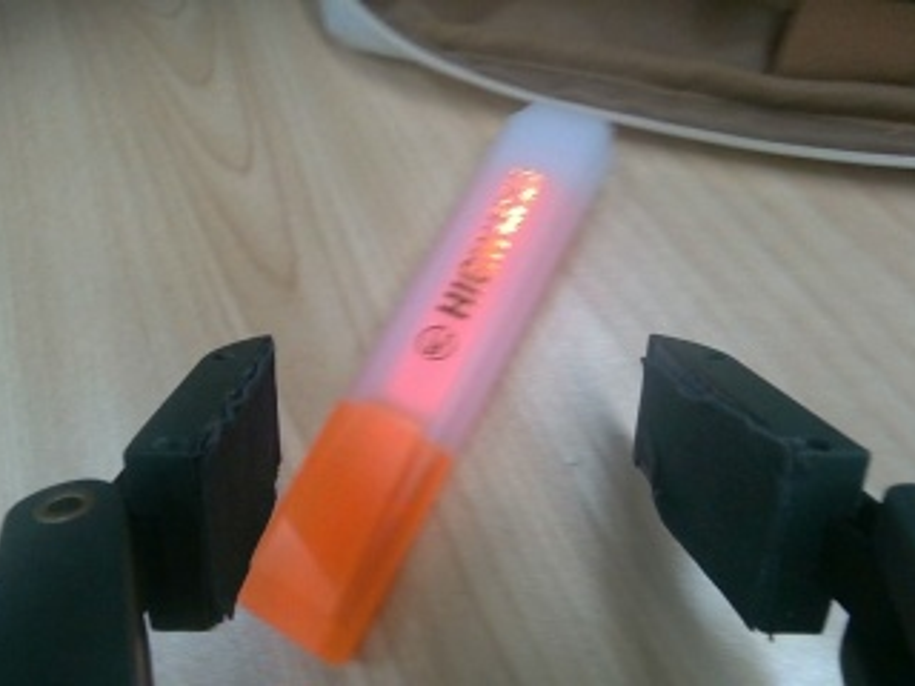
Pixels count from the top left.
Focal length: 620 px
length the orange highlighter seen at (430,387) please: ~0.121m
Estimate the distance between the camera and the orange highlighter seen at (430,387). ~0.114m
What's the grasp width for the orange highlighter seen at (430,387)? ~0.023m
